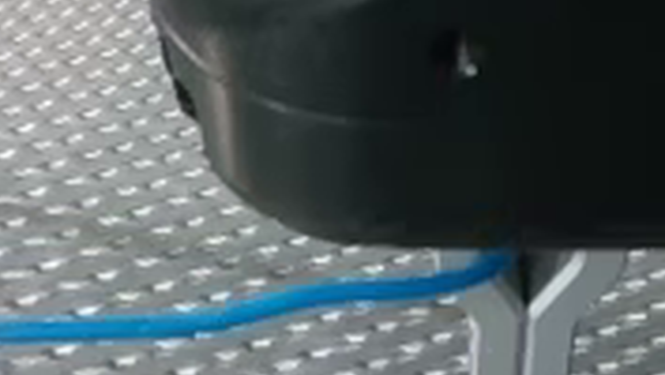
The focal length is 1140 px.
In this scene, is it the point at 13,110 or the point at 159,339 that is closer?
the point at 159,339

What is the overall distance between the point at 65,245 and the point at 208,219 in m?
0.054

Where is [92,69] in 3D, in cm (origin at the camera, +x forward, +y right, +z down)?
(52.9, -10.6, -5.1)

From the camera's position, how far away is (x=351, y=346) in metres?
0.397

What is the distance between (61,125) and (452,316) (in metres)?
0.189

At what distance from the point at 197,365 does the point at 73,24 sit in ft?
0.788

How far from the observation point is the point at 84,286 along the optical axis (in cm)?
40.7

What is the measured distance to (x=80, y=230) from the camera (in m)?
0.432

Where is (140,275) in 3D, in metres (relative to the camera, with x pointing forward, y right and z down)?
(0.415, -0.068, 0.032)

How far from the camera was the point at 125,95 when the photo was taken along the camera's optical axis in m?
0.514

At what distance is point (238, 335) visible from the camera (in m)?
0.392

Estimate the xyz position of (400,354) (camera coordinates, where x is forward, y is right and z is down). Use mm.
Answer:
(394, 23, 58)

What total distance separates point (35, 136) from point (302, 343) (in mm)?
159

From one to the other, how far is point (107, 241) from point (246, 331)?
6.9cm

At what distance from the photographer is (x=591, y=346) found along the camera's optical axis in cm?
40.1

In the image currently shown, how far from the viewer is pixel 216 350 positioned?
38.5 cm

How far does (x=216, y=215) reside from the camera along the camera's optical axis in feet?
1.479

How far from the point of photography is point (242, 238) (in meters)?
0.438

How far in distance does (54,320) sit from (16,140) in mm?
112
